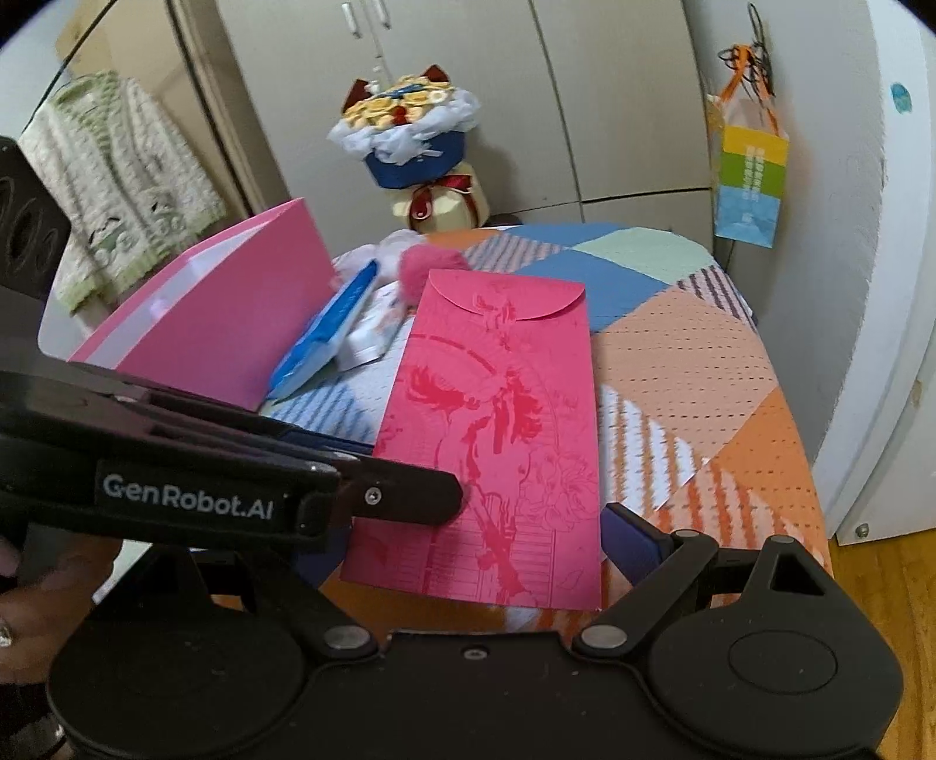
Q1. In the real world, how wide is the large pink envelope seen at column 492, row 397?
A1. Roughly 84 millimeters

Q2. Which is closer: the large pink envelope seen at column 492, row 397, the pink pom-pom?
A2. The large pink envelope

